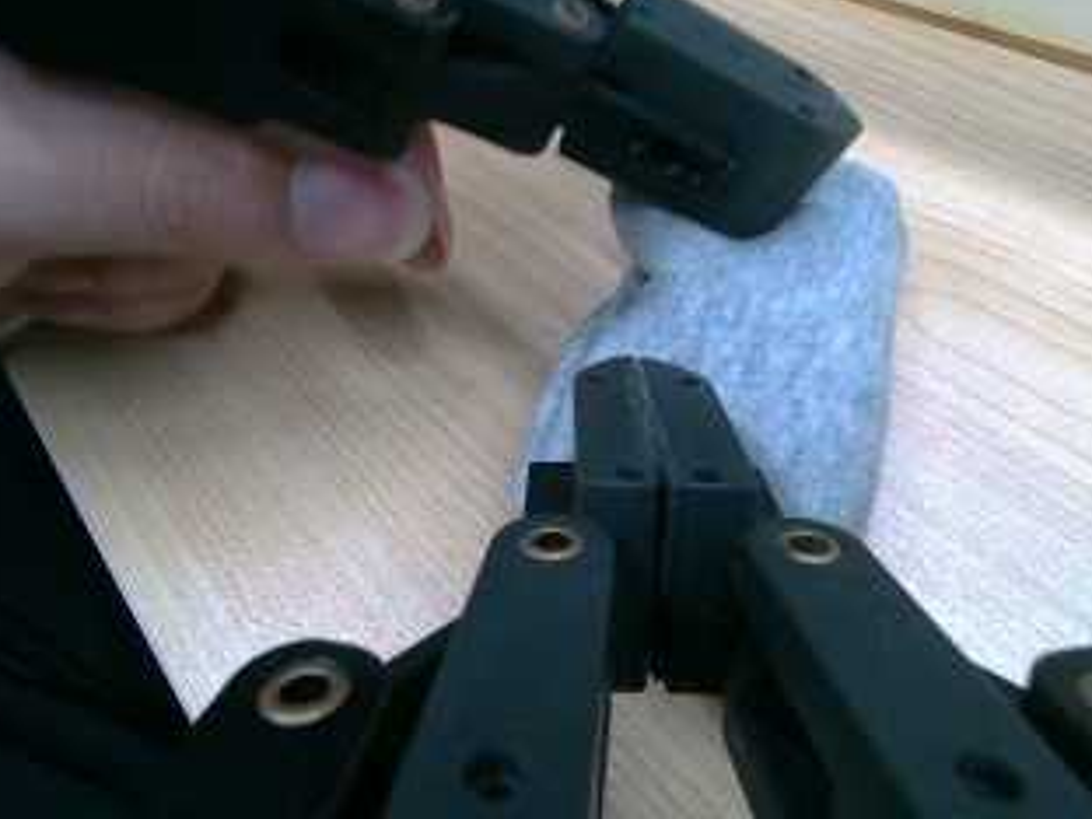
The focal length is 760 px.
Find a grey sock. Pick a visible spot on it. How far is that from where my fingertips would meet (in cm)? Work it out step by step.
Where the fingertips would meet: at (632, 443), depth ≈ 11.2 cm
Grey sock: at (761, 309), depth ≈ 10.3 cm
Forward = object depth - fingertip depth = 10.3 - 11.2 = -0.9 cm
Right of the fingertips ≈ 1.7 cm
Down from the fingertips ≈ -1.9 cm
Total distance = sqrt(forward^2 + right^2 + down^2) = sqrt((-0.9)^2 + 1.7^2 + (-1.9)^2) = 2.7 cm
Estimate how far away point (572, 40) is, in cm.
9.3
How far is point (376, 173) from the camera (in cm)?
10.2
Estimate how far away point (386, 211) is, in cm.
10.4
